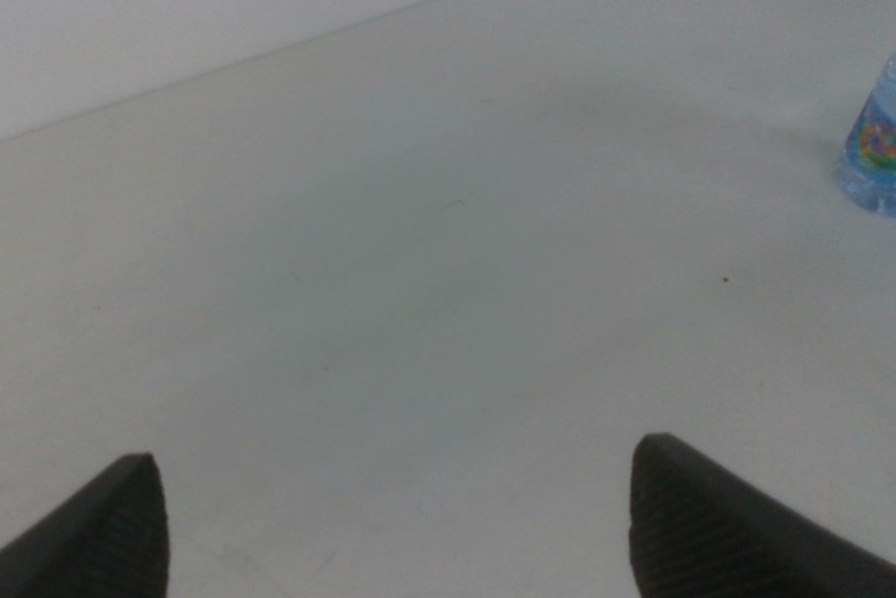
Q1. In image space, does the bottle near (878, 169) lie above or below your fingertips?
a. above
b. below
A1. a. above

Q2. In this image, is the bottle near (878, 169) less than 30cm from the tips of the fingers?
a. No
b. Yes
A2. a. No

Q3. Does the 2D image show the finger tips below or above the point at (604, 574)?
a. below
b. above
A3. b. above

